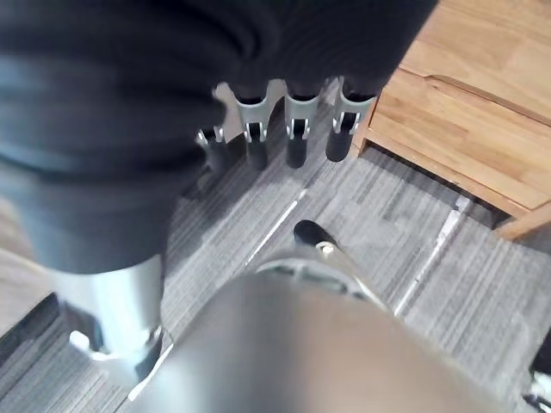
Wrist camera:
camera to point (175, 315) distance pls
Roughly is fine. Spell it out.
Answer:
Seventy-one centimetres.
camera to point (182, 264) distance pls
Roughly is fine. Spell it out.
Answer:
Seventy-six centimetres.
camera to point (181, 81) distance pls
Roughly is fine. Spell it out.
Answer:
Six centimetres.
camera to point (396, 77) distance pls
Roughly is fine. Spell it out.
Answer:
Fifty-five centimetres.
